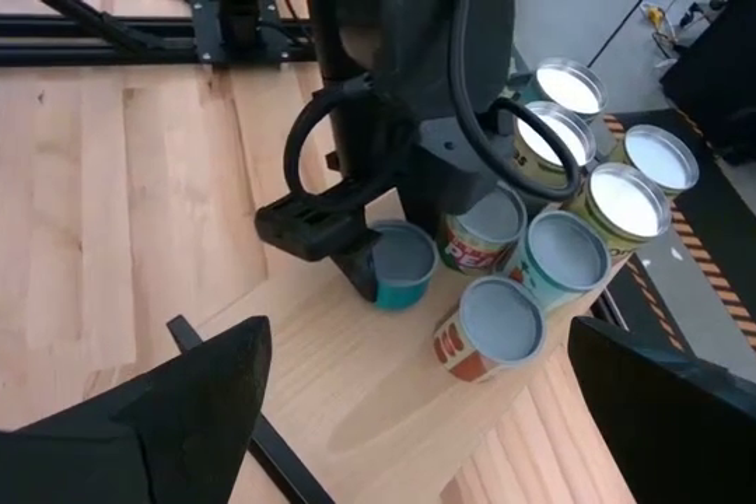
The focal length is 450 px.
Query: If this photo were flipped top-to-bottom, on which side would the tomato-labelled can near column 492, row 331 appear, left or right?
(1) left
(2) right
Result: 2
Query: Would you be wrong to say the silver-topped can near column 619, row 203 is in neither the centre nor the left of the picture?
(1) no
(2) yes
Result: 1
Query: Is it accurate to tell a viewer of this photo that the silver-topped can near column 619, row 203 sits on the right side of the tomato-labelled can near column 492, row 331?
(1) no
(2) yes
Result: 2
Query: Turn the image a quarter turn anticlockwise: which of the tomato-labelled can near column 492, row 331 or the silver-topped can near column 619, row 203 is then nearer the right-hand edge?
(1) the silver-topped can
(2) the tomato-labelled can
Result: 2
